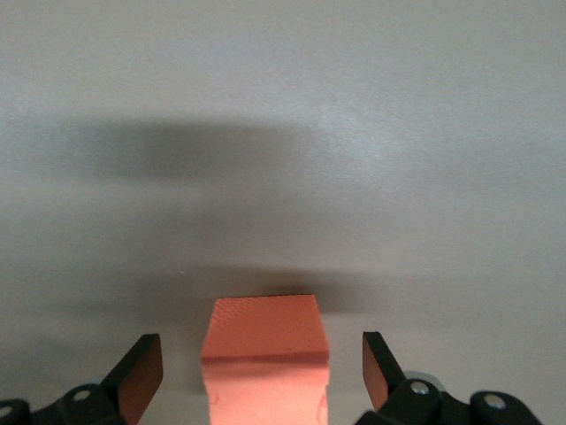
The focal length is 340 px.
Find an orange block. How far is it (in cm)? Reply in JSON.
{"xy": [264, 355], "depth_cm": 15.2}
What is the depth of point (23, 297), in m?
0.203
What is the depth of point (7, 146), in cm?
18.5
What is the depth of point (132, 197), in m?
0.194
